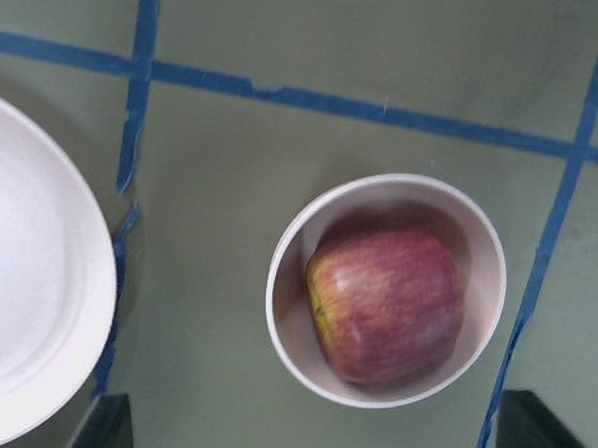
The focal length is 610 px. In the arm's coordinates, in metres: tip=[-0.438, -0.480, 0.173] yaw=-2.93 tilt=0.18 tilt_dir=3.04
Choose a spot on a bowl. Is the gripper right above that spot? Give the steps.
Bowl: at (401, 201)
Going straight down, the gripper lands at: (241, 253)
Error right in the picture ≈ 0.077 m
Error up in the picture ≈ 0.030 m
Picture right, in the arm's axes = (cos(yaw), sin(yaw)) = (cos(-2.93), sin(-2.93)) = (-0.978, -0.210)
Picture up, in the arm's axes = (-sin(yaw), cos(yaw)) = (0.210, -0.978)
Move = error right × picture right + error up × picture up = 0.077 × (-0.978, -0.210) + 0.030 × (0.210, -0.978) = (-0.069, -0.046) m
Target = tip + move = (-0.438, -0.480) + (-0.069, -0.046) = (-0.507, -0.526) m
Length of the move = √((-0.069)² + (-0.046)²) = 0.083 m
Lined up (within 0.02 m)? 0.083 ≥ 0.02, so no
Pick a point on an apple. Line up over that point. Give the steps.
Apple: at (383, 287)
Going straight down, the gripper lands at: (241, 253)
Error right in the picture ≈ 0.057 m
Error up in the picture ≈ -0.002 m
Picture right, in the arm's axes = (cos(yaw), sin(yaw)) = (cos(-2.93), sin(-2.93)) = (-0.978, -0.210)
Picture up, in the arm's axes = (-sin(yaw), cos(yaw)) = (0.210, -0.978)
Move = error right × picture right + error up × picture up = 0.057 × (-0.978, -0.210) + (-0.002) × (0.210, -0.978) = (-0.056, -0.010) m
Target = tip + move = (-0.438, -0.480) + (-0.056, -0.010) = (-0.494, -0.490) m
Length of the move = √((-0.056)² + (-0.010)²) = 0.057 m
Lined up before moving (within 0.02 m)? 0.057 ≥ 0.02, so no
